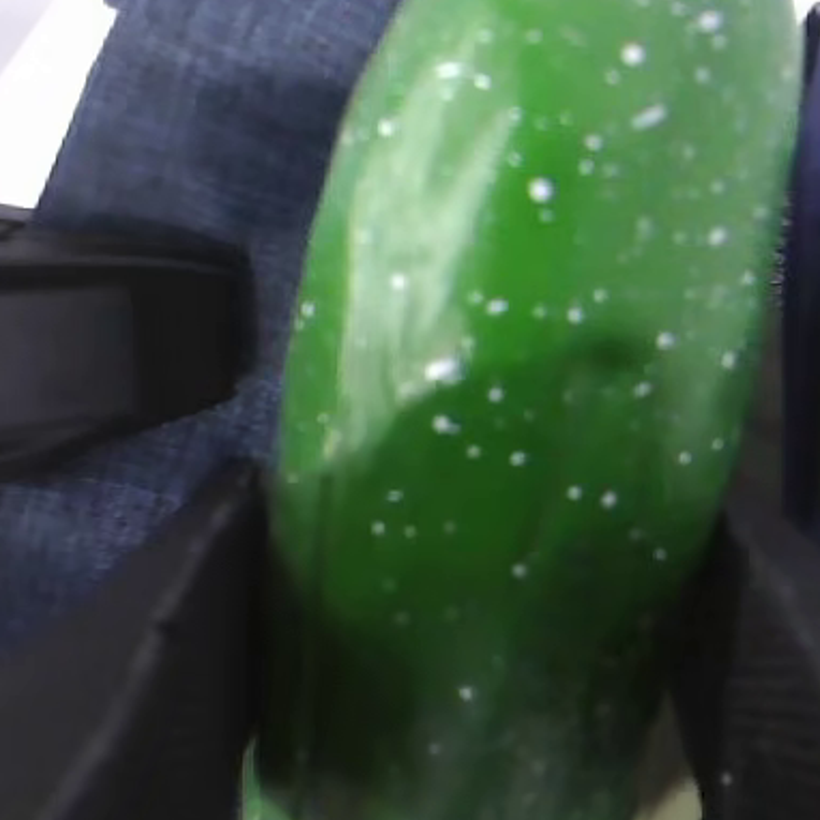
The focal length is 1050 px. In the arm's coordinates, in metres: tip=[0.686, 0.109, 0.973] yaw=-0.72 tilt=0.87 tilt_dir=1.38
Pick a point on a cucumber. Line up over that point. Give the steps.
Cucumber: at (544, 247)
Where the gripper would land: (464, 526)
Gap right in the picture ≈ 0.028 m
Gap up in the picture ≈ 0.018 m
Picture right, in the arm's axes = (cos(yaw), sin(yaw)) = (cos(-0.72), sin(-0.72)) = (0.752, -0.659)
Picture up, in the arm's axes = (-sin(yaw), cos(yaw)) = (0.659, 0.752)
Move = gap right * picture right + gap up * picture up = 0.028 * (0.752, -0.659) + 0.018 * (0.659, 0.752) = (0.033, -0.005) m
New position = tip + move = (0.686, 0.109) + (0.033, -0.005) = (0.719, 0.104) m
Length of the move = sqrt(0.033^2 + (-0.005)^2) = 0.033 m
Lined up already (within 0.02 m)? 0.033 >= 0.02, so no
